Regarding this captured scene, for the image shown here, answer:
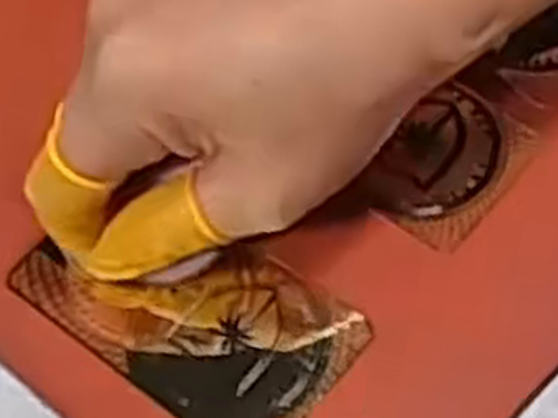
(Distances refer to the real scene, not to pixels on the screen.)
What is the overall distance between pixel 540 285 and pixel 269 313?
7.0cm

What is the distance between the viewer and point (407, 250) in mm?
309

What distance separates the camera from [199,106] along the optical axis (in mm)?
264

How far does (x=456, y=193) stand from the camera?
1.044ft

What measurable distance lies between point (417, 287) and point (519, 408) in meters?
0.04

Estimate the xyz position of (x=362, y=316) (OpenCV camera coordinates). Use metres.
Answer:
(0.021, 0.027, 0.300)

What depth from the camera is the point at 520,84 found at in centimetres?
33.7

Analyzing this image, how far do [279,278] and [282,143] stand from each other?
0.05m

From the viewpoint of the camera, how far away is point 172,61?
25.9 cm

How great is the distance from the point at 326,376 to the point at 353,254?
0.110 feet

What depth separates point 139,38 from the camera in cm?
26.0

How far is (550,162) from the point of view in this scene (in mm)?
322

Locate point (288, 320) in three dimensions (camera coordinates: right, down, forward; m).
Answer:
(0.003, 0.028, 0.302)

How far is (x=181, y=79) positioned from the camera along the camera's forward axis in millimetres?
260

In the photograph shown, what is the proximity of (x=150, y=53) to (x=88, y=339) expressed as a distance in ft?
0.27

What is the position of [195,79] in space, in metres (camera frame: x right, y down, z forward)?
(-0.018, -0.028, 0.261)

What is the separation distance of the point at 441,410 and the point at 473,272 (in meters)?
0.04

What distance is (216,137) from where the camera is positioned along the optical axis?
0.895 feet
